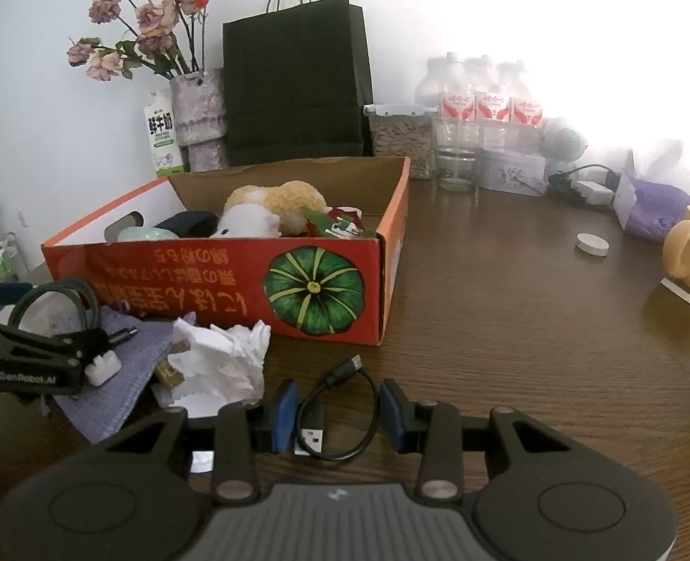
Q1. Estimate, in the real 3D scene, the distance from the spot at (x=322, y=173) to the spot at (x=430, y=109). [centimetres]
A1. around 23.8 cm

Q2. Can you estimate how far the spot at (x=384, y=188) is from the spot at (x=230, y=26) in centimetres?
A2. around 45.8 cm

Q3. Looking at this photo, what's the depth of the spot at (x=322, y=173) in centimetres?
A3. around 38.9 cm

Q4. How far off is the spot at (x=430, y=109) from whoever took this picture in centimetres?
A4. around 49.0 cm

